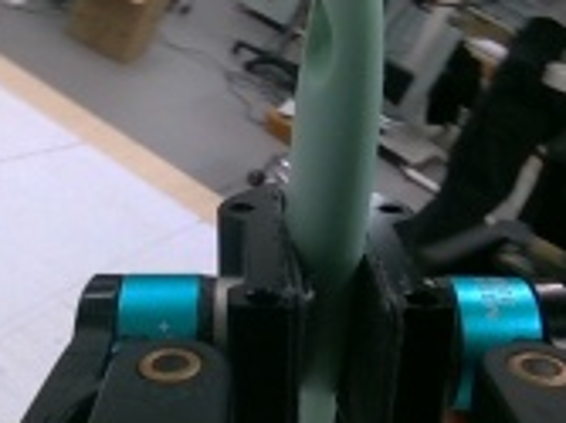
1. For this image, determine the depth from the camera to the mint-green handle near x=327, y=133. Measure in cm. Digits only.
8.9
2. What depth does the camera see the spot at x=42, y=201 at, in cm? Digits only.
50.0
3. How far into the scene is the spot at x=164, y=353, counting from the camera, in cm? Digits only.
7.1
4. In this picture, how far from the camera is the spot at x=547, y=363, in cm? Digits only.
7.3
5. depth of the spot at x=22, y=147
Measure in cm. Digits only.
55.3
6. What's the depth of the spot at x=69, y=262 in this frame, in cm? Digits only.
45.3
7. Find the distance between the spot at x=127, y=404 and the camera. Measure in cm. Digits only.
6.4
